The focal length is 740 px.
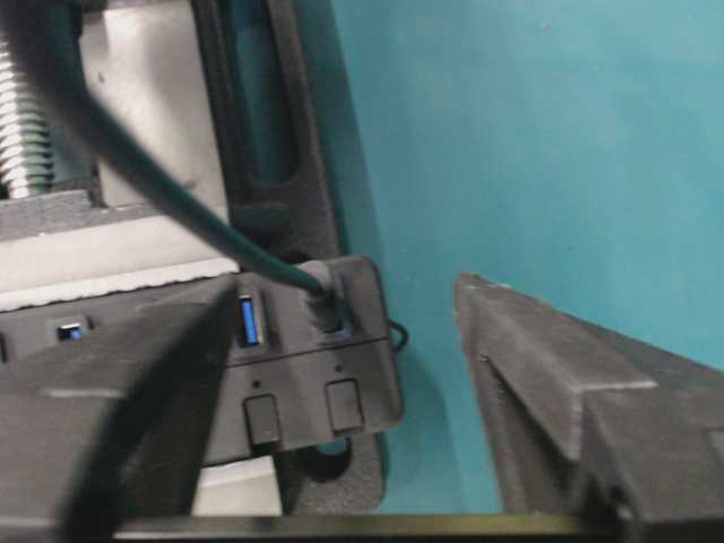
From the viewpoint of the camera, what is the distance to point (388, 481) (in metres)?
0.233

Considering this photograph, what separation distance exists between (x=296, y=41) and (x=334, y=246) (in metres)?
0.068

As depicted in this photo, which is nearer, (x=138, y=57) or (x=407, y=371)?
(x=138, y=57)

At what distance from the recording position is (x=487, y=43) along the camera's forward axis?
0.253 meters

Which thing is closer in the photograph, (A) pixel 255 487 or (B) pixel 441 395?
(A) pixel 255 487

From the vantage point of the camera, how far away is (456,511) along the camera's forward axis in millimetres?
235

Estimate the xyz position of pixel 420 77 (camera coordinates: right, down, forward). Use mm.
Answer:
(22, -69, 250)

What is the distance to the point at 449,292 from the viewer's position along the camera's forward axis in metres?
0.242

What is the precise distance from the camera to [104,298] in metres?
0.180

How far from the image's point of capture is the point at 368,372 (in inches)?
7.20

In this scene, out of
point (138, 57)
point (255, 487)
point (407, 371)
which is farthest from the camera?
point (407, 371)

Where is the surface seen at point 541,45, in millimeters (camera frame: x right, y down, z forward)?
(64, -81, 254)

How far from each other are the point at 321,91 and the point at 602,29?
101mm

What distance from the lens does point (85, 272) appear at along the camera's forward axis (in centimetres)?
18.0

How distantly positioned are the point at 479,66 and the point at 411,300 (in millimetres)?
84

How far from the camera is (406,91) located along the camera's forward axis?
249 millimetres

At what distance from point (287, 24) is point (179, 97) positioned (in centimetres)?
4.9

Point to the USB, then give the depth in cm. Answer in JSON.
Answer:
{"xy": [325, 304], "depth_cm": 17.0}
